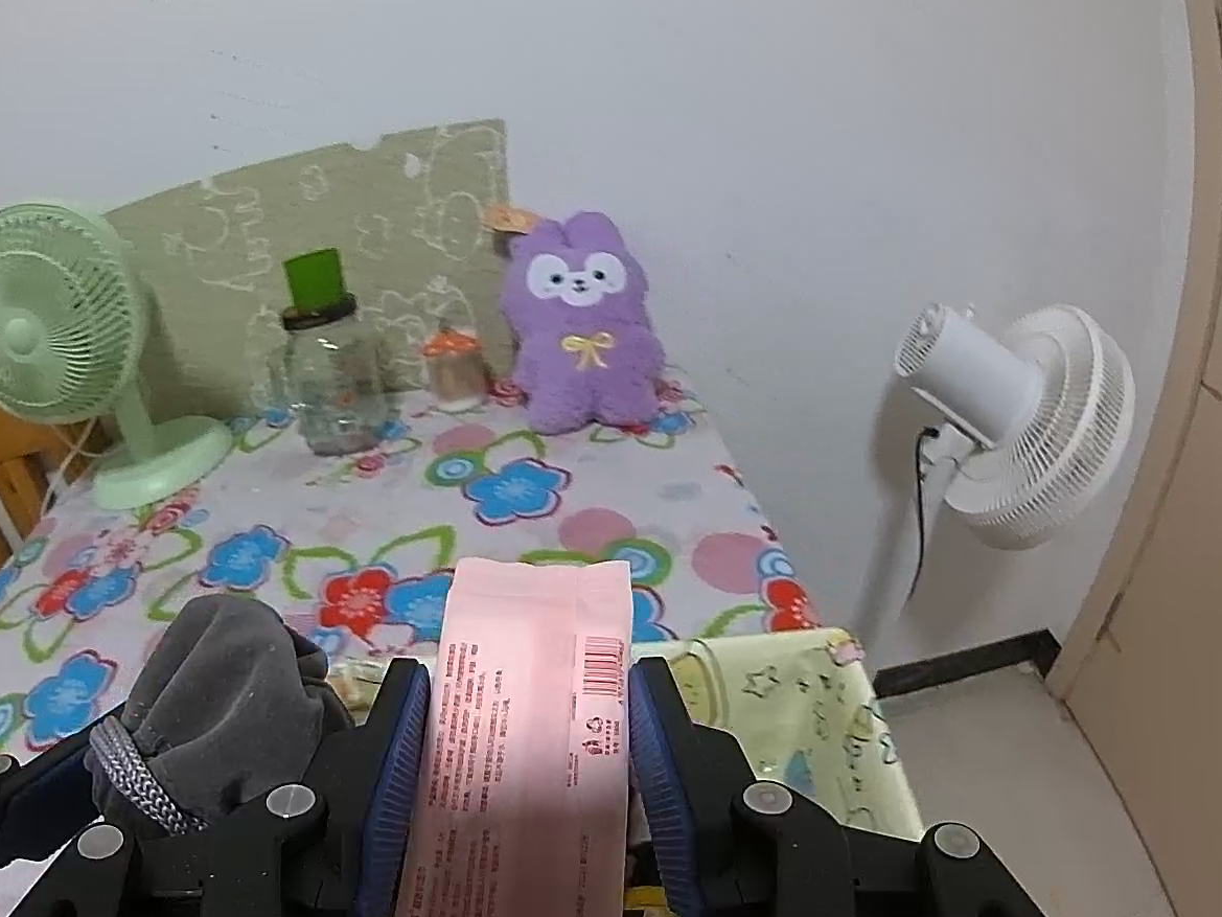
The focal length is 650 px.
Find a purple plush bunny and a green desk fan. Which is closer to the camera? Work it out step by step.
Purple plush bunny: pixel (575, 291), depth ≈ 55.1 cm
Green desk fan: pixel (47, 305), depth ≈ 40.2 cm
Compare the depths: 40.2 < 55.1
Closer: green desk fan
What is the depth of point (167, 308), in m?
0.633
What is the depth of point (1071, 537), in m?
0.860
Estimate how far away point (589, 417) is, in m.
0.570
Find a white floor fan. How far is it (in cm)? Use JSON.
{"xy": [1034, 399], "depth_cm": 50.4}
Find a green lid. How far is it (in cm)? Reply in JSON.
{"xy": [314, 277], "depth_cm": 50.9}
